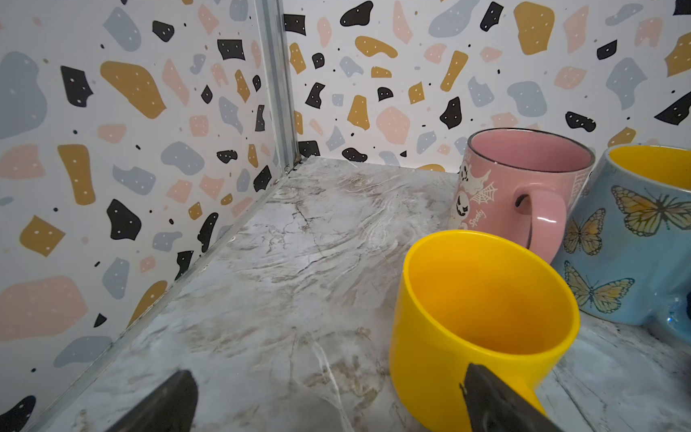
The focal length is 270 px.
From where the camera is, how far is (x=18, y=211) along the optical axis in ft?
0.646

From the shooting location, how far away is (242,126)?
0.433 metres

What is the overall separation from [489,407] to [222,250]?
30.3 centimetres

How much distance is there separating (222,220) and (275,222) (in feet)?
0.368

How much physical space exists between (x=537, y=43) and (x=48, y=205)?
0.565m

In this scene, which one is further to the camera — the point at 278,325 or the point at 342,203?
the point at 342,203

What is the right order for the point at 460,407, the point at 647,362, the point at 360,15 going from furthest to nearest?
the point at 360,15 > the point at 647,362 > the point at 460,407

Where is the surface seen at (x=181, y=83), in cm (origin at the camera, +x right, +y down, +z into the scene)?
(-19.6, -14.7, 32.3)

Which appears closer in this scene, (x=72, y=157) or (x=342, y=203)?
(x=72, y=157)

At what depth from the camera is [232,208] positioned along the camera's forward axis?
43.4cm

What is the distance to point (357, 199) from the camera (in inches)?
15.77

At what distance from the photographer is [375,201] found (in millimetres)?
397

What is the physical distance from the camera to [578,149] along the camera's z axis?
0.749ft

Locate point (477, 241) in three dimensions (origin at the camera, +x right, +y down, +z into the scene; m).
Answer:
(0.080, 0.015, 0.170)

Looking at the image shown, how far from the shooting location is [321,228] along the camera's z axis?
347 millimetres

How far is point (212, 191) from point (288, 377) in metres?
0.281

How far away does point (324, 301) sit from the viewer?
255 millimetres
